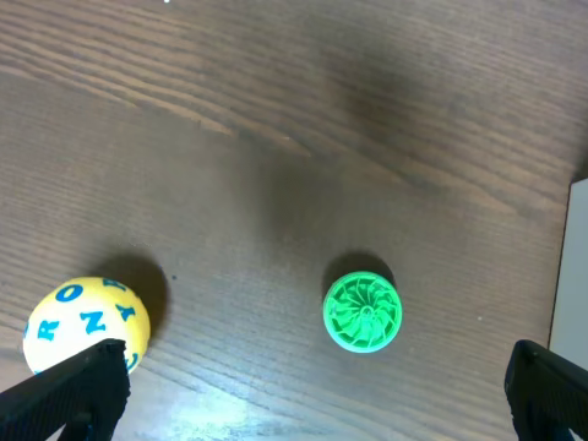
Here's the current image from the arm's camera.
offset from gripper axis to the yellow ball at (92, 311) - 12 centimeters to the left, then 7 centimeters down
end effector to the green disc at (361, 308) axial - 13 centimeters
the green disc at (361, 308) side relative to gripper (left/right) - right
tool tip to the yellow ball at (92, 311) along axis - 10 centimeters
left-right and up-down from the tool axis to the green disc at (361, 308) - 3 centimeters to the right, then 9 centimeters down
